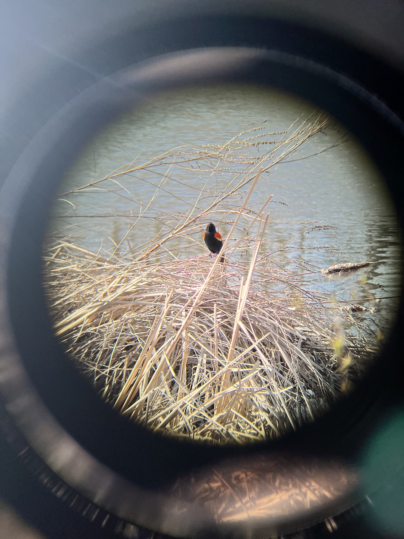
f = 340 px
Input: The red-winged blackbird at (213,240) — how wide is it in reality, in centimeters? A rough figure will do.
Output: About 8 centimeters across.
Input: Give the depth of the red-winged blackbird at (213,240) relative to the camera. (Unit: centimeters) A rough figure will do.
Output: It's roughly 166 centimeters from the lens.
